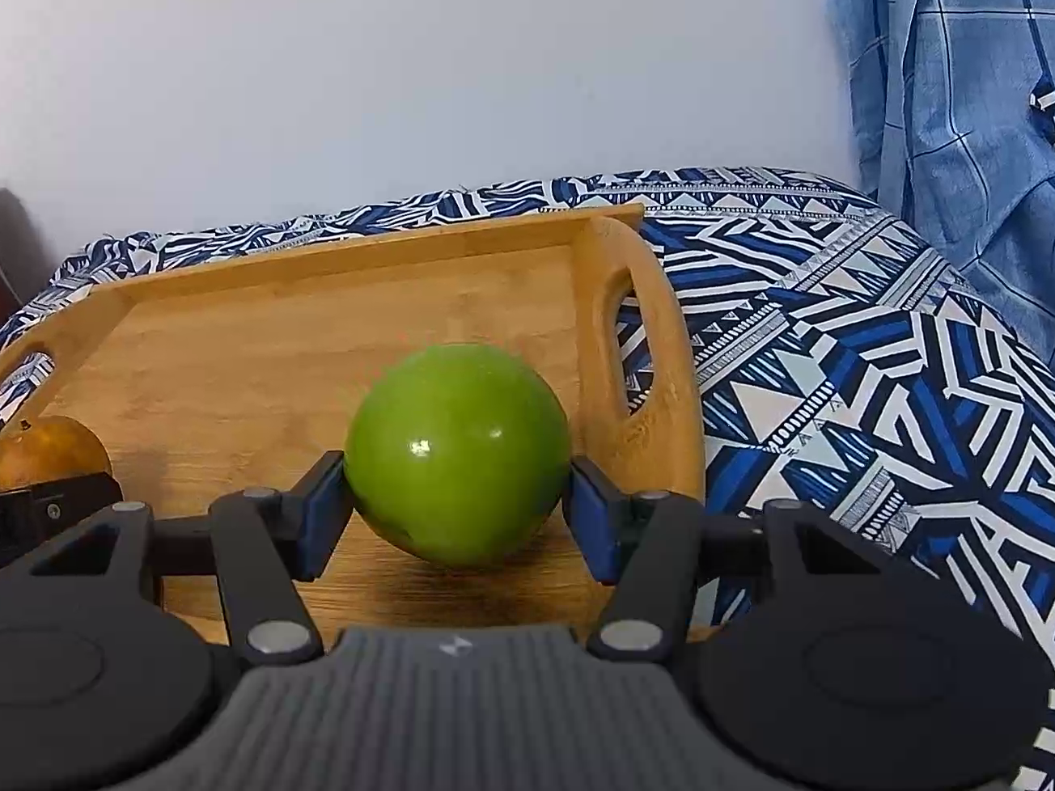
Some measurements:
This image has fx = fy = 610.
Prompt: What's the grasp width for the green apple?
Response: 4.6 cm

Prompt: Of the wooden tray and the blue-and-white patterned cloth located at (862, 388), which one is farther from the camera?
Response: The wooden tray is the more distant one.

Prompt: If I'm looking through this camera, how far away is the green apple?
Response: Estimated at 11.5 cm.

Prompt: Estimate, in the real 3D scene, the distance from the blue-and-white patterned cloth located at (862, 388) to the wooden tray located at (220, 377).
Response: ~29.6 cm

